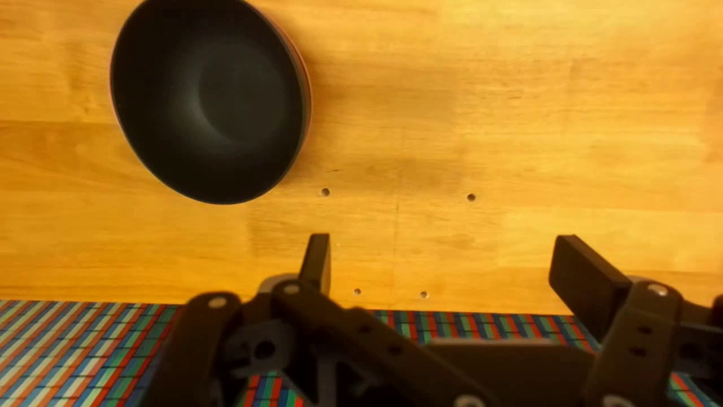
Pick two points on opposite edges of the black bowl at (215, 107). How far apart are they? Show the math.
Real size ~ 16.6 cm
Edges: (112, 102), (310, 102)
Size in the image = 310 - 112 = 198 px
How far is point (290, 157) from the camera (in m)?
0.382
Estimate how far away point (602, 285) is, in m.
0.127
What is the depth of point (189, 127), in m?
0.407
